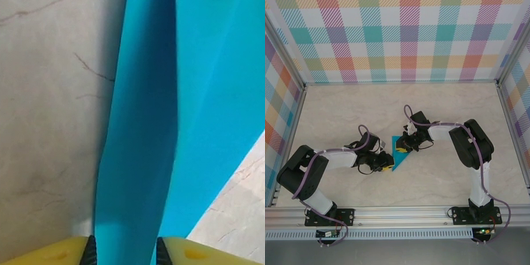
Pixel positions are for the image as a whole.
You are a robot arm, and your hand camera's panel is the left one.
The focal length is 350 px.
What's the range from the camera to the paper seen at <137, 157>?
Looks like 9.4cm.
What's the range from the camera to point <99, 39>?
Looks like 7.5cm.
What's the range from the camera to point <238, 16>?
Looks like 10.2cm.
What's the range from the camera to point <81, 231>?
Looks like 9.7cm.
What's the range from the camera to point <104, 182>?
Looks like 9.2cm.
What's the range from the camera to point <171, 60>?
Looks like 8.8cm.
